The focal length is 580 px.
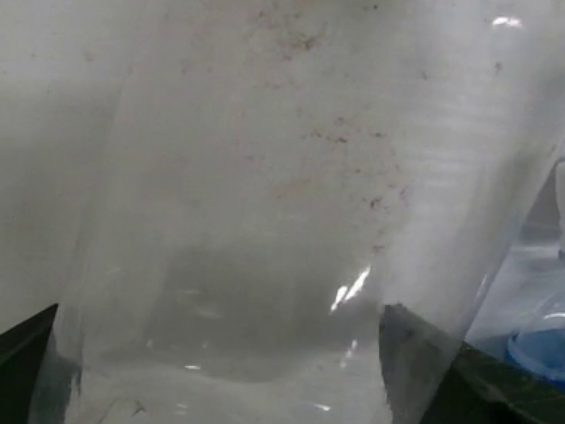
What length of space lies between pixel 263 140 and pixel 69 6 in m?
0.052

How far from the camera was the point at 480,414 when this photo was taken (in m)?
0.087

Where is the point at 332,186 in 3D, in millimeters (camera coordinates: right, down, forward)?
(12, -6, 141)

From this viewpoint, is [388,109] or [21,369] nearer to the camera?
[21,369]

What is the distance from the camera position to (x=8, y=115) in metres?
0.132

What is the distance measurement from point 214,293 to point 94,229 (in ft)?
0.110

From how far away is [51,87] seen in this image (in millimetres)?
131

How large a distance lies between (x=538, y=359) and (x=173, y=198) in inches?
3.69

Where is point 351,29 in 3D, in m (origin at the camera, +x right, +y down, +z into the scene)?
(0.015, -0.040, 0.133)

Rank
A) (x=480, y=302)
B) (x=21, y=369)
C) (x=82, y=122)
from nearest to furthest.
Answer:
(x=21, y=369) < (x=82, y=122) < (x=480, y=302)

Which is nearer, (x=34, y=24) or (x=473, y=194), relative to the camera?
(x=34, y=24)

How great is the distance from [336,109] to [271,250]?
1.45 inches

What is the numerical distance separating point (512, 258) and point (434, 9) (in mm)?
65

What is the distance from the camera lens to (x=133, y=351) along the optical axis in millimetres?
144

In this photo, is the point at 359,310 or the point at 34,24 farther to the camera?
the point at 359,310

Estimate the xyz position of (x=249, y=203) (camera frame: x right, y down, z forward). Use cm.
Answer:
(-0.8, -0.2, 13.9)

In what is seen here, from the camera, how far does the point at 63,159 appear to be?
0.445 ft

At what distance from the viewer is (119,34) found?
13.0 cm

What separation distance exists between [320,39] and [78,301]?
86 mm

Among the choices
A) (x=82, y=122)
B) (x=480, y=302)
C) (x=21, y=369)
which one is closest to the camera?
(x=21, y=369)

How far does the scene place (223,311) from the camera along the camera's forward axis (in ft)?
0.475

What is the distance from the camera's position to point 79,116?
0.134 m

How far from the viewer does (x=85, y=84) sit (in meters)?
0.132
